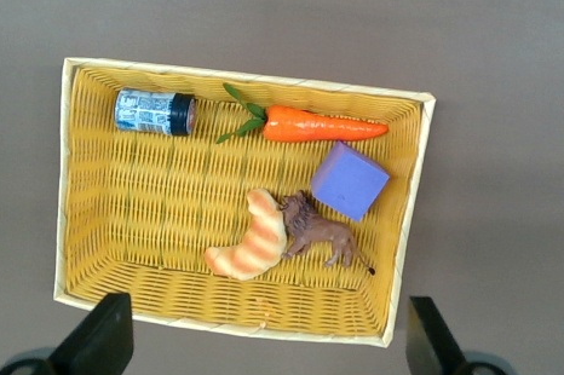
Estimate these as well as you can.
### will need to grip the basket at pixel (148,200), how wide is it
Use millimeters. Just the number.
382

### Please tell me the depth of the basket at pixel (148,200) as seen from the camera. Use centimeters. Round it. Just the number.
57

